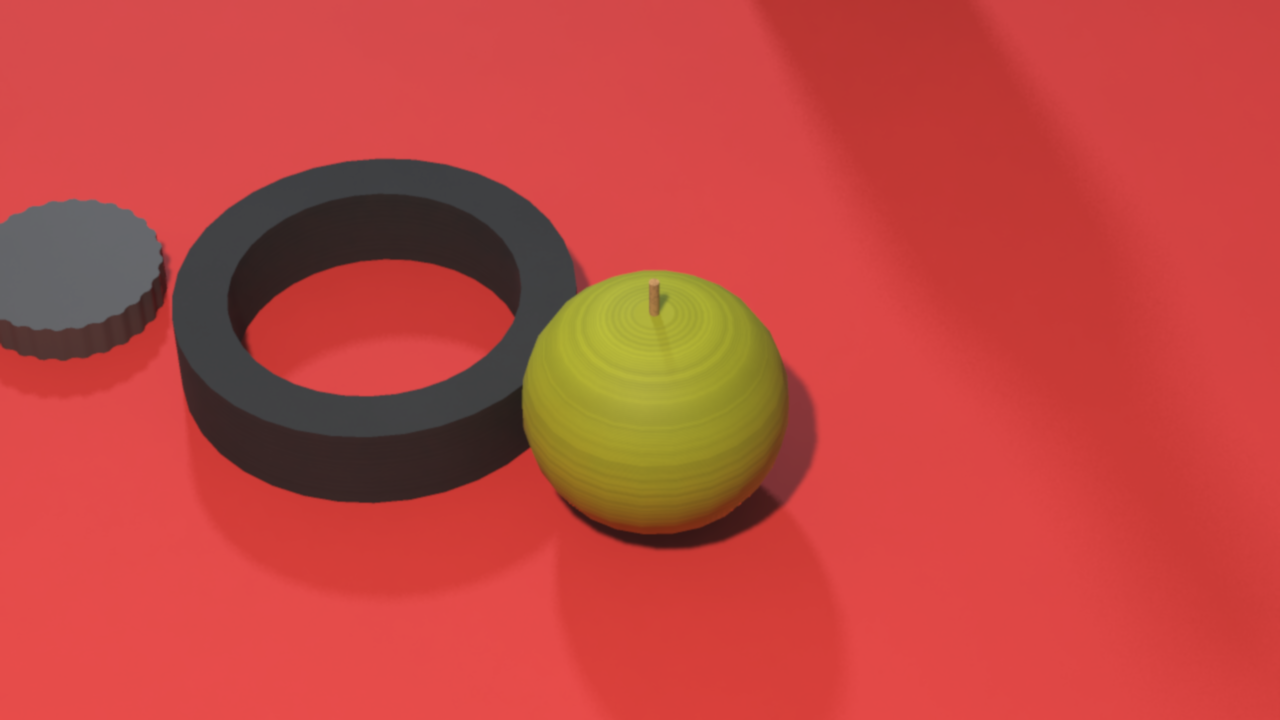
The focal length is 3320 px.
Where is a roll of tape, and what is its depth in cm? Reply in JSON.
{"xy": [346, 230], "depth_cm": 89.1}
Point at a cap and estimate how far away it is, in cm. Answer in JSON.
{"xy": [77, 279], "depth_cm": 88.0}
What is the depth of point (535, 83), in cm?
95.3
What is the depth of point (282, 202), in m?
0.882
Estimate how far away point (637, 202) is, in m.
0.916
